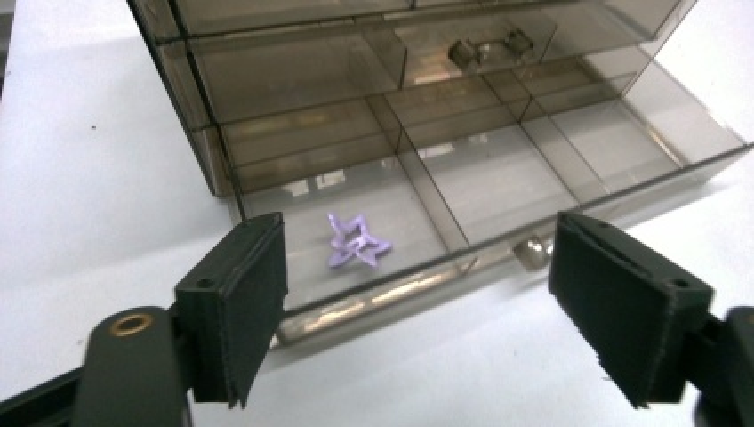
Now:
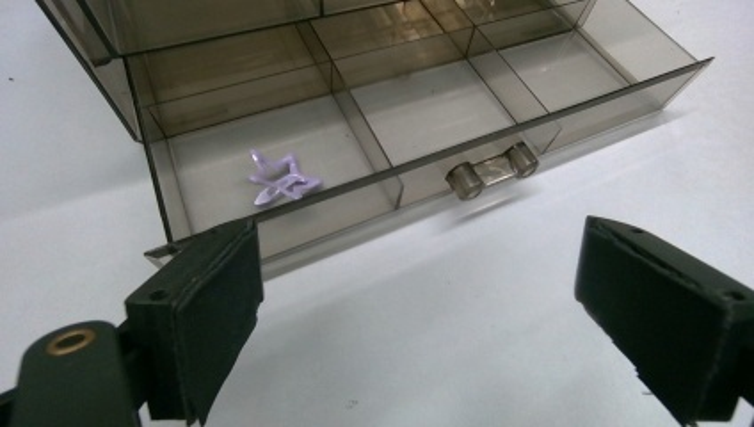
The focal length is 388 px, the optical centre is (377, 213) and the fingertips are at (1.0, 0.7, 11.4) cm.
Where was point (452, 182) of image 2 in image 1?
[519, 253]
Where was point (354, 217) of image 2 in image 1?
[426, 284]
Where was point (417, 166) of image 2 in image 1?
[491, 242]
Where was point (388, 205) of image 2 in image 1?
[457, 273]
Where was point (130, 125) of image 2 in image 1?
[212, 180]
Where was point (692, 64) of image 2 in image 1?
[741, 148]
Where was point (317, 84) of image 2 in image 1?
[382, 146]
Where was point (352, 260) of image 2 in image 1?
[423, 325]
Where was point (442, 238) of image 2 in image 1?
[507, 305]
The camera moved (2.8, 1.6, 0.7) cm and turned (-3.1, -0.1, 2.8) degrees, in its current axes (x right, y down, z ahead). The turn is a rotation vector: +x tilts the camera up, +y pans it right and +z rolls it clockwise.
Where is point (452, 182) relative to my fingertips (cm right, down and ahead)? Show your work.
In image 1: (519, 253)
Lens distortion: small
Corrected for the turn = (519, 253) rotated by (3.1, 0.1, -2.8) degrees = (521, 225)
Parallax in x = 521 - 452 = 69 px
Pixels from centre = 521 - 377 = 144 px
Depth = (focal length * move right - pixels from centre * move ahead) / parallax = (388 * 2.8 - 144 * 0.7) / 69 = (1086.4 - 100.8) / 69 = 985.6 / 69 = 14.3 cm
Right of the camera = (x - centre x) * depth / focal length = (452 - 377) * 14.3 / 388 = 2.8 cm
Down from the camera = (y - centre y) * depth / focal length = (182 - 213) * 14.3 / 388 = -1.1 cm
Offset = (right, down, depth) - fingertips = (2.8, -1.1, 14.3) - (1.0, 0.7, 11.4) = (1.8, -1.8, 2.9) cm
Between the fingers? no
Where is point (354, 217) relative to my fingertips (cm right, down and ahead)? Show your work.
In image 1: (426, 284)
Lens distortion: small
Corrected for the turn = (426, 284) rotated by (3.1, 0.1, -2.8) degrees = (429, 260)
Parallax in x = 429 - 354 = 75 px
Pixels from centre = 429 - 377 = 52 px
Depth = (focal length * move right - pixels from centre * move ahead) / parallax = (388 * 2.8 - 52 * 0.7) / 75 = (1086.4 - 36.4) / 75 = 1050 / 75 = 14.0 cm
Right of the camera = (x - centre x) * depth / focal length = (354 - 377) * 14.0 / 388 = -0.8 cm
Down from the camera = (y - centre y) * depth / focal length = (217 - 213) * 14.0 / 388 = 0.1 cm
Offset = (right, down, depth) - fingertips = (-0.8, 0.1, 14.0) - (1.0, 0.7, 11.4) = (-1.8, -0.6, 2.6) cm
Between the fingers? no
